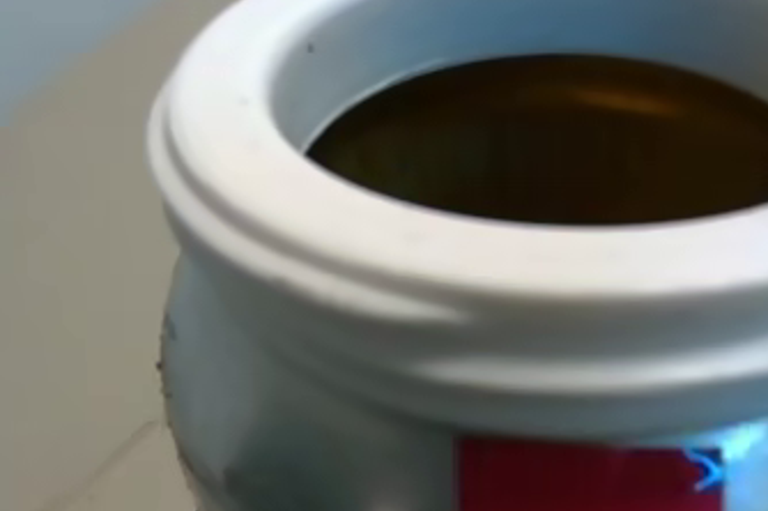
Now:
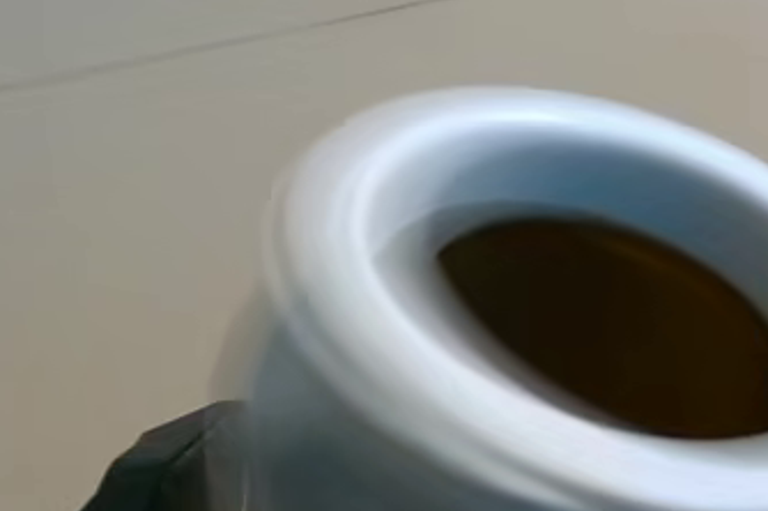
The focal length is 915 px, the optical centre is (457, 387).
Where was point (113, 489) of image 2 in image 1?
on the gripper
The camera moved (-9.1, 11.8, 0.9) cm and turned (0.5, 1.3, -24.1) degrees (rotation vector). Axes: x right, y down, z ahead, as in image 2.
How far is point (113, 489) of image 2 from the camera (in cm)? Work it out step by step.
Same point in image 1: it moves with the camera, so can't triangulate
Depth by eye ≈ 9.4 cm
